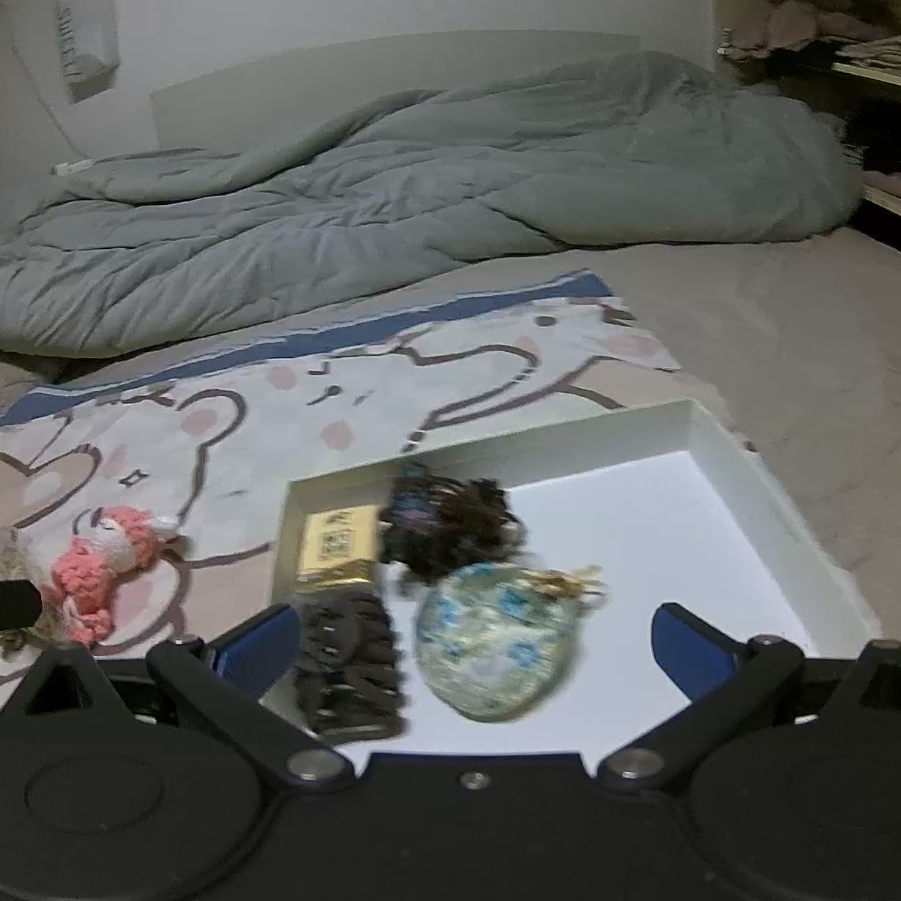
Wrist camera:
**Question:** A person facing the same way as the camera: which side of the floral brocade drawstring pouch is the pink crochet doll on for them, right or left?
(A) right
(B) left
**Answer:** B

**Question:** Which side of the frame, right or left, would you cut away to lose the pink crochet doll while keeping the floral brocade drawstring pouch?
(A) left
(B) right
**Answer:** A

